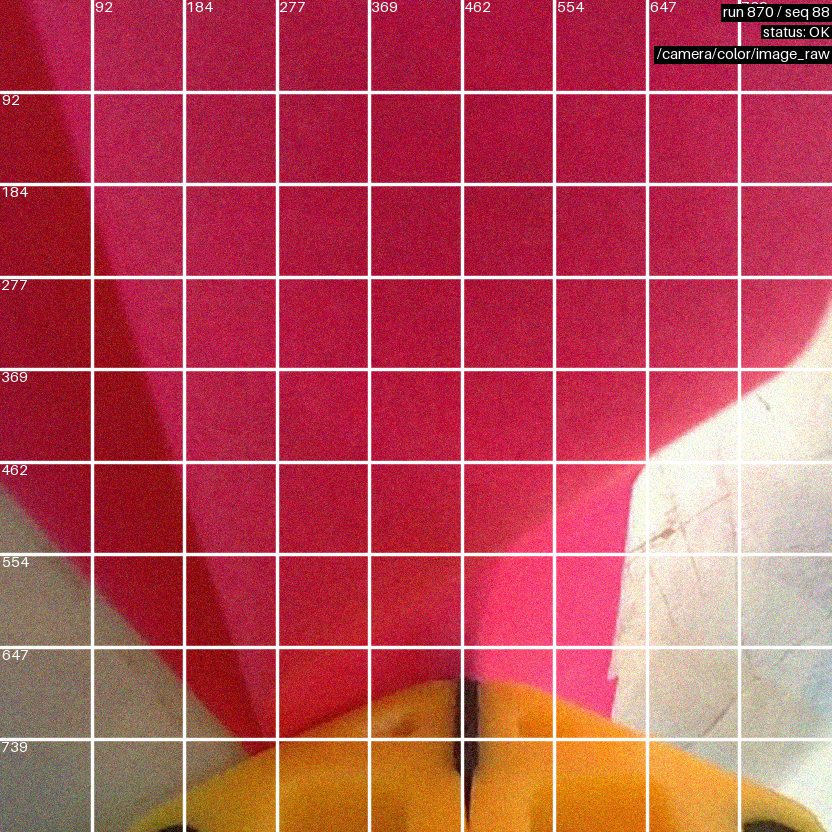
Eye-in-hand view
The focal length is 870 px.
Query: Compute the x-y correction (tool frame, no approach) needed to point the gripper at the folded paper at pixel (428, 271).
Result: 0.3 centimetres to the left and 5.1 centimetres up.
